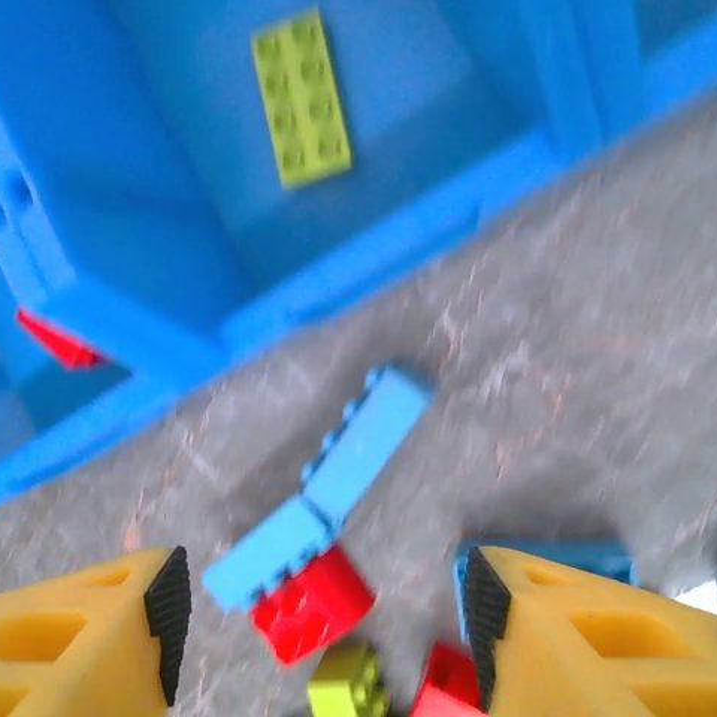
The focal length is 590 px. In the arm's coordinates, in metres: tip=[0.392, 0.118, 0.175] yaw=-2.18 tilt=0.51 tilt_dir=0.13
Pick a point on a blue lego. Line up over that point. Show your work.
Blue lego: pixel (383, 417)
Where the gripper would land: (462, 408)
Offset right in the image ≈ -0.026 m
Offset up in the image ≈ 0.000 m
Image right, in the arm's axes = (cos(yaw), sin(yaw)) = (cos(-2.18), sin(-2.18)) = (-0.572, -0.820)
Image up, in the arm's axes = (-sin(yaw), cos(yaw)) = (0.820, -0.572)
Move = offset right * image right + offset up * image up = -0.026 * (-0.572, -0.820) + 0.000 * (0.820, -0.572) = (0.015, 0.021) m
Goal = tip + move = (0.392, 0.118) + (0.015, 0.021) = (0.407, 0.139) m
Length of the move = sqrt(0.015^2 + 0.021^2) = 0.026 m
Lined up before the move (within 0.02 m)? 0.026 >= 0.02, so no
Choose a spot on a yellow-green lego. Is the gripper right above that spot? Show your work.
Yellow-green lego: pixel (290, 51)
Where the gripper would land: (462, 408)
Offset right in the image ≈ -0.069 m
Offset up in the image ≈ 0.147 m
Image right, in the arm's axes = (cos(yaw), sin(yaw)) = (cos(-2.18), sin(-2.18)) = (-0.572, -0.820)
Image up, in the arm's axes = (-sin(yaw), cos(yaw)) = (0.820, -0.572)
Move = offset right * image right + offset up * image up = -0.069 * (-0.572, -0.820) + 0.147 * (0.820, -0.572) = (0.160, -0.028) m
Goal = tip + move = (0.392, 0.118) + (0.160, -0.028) = (0.552, 0.090) m
Length of the move = sqrt(0.160^2 + (-0.028)^2) = 0.162 m
Lined up (within 0.02 m)? 0.162 >= 0.02, so no
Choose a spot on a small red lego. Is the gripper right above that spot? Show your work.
Small red lego: pixel (323, 601)
Where the gripper would land: (462, 408)
Offset right in the image ≈ -0.055 m
Offset up in the image ≈ -0.084 m
Image right, in the arm's axes = (cos(yaw), sin(yaw)) = (cos(-2.18), sin(-2.18)) = (-0.572, -0.820)
Image up, in the arm's axes = (-sin(yaw), cos(yaw)) = (0.820, -0.572)
Move = offset right * image right + offset up * image up = -0.055 * (-0.572, -0.820) + (-0.084) * (0.820, -0.572) = (-0.037, 0.093) m
Goal = tip + move = (0.392, 0.118) + (-0.037, 0.093) = (0.355, 0.211) m
Length of the move = sqrt((-0.037)^2 + 0.093^2) = 0.100 m
Lined up (within 0.02 m)? 0.100 >= 0.02, so no
